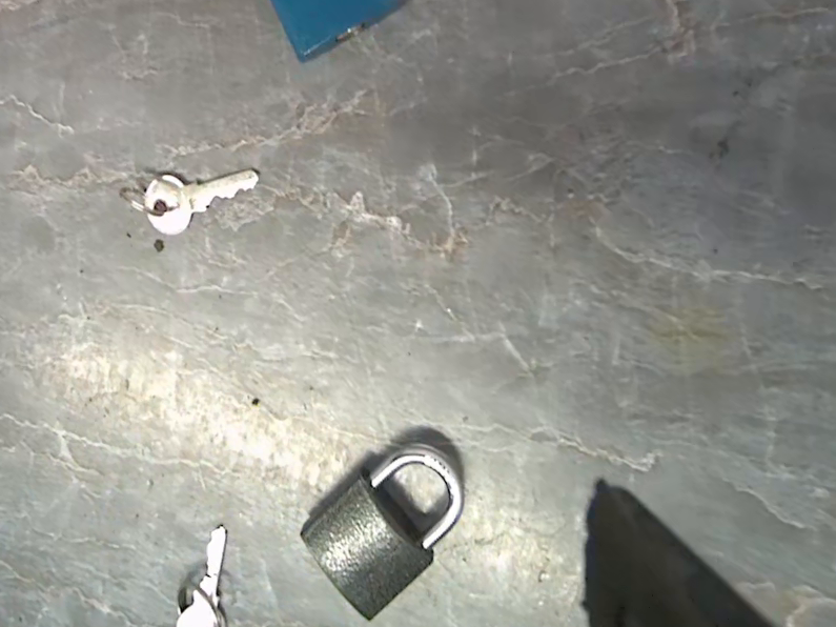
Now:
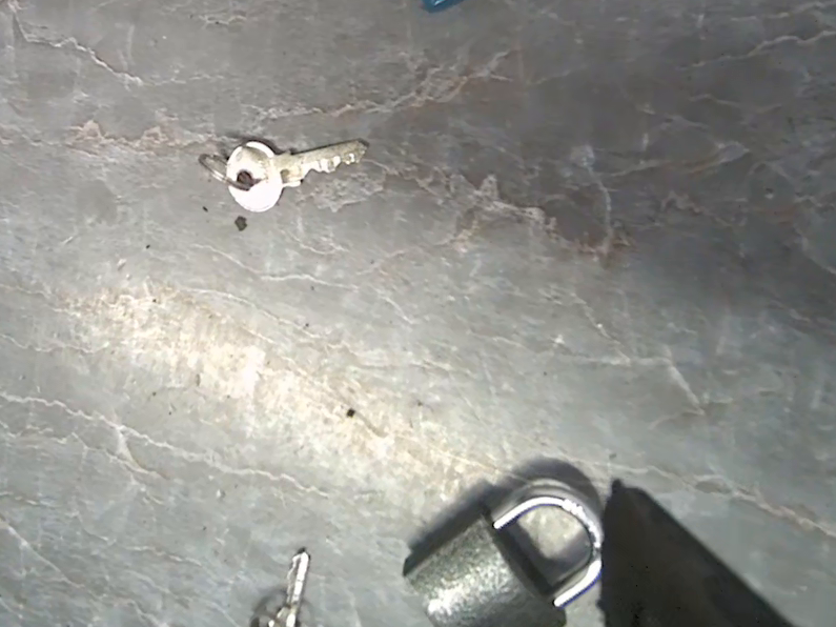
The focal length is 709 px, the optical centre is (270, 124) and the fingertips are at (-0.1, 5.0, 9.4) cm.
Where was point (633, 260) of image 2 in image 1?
[471, 254]
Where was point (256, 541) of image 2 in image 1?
[181, 522]
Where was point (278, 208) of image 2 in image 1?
[189, 231]
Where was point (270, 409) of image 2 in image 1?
[189, 404]
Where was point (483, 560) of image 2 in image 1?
[362, 513]
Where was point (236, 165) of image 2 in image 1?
[152, 196]
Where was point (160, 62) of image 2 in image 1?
[87, 112]
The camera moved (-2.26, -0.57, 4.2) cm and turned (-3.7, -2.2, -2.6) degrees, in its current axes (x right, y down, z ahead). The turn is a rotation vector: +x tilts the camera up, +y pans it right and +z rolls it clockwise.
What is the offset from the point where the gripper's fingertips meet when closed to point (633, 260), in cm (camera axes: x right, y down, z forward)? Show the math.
In image 1: (471, 254)
Lens distortion: small
Corrected for the turn = (471, 254) rotated by (3.7, 2.2, 2.6) degrees = (493, 218)
Parallax in x = 493 - 633 = -140 px
Pixels from centre = 493 - 270 = 223 px
Depth = (focal length × move right - pixels from centre × move ahead) / parallax = (709 × (-2.26) - 223 × 4.2) / (-140) = (-1602.34 - 936.6) / (-140) = -2538.94 / (-140) = 18.1 cm
Right of the camera ≈ 9.3 cm
Down from the camera ≈ 3.2 cm
Offset = (right, down, depth) - fingertips = (9.3, 3.2, 18.1) - (-0.1, 5.0, 9.4) = (9.4, -1.8, 8.7) cm
Between the fingers? no
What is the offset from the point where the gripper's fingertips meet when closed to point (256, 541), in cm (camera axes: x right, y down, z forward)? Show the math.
In image 1: (181, 522)
Lens distortion: small
Corrected for the turn = (181, 522) rotated by (3.7, 2.2, 2.6) degrees = (195, 459)
Parallax in y = 459 - 541 = -82 px
Pixels from centre = 459 - 124 = 335 px
Depth = (focal length × move down - pixels from centre × move ahead) / parallax = (709 × (-0.57) - 335 × 4.2) / (-82) = (-404.13 - 1407) / (-82) = -1811.13 / (-82) = 22.1 cm
Right of the camera ≈ -0.5 cm
Down from the camera ≈ 12.2 cm
Offset = (right, down, depth) - fingertips = (-0.5, 12.2, 22.1) - (-0.1, 5.0, 9.4) = (-0.4, 7.2, 12.7) cm
Between the fingers? no
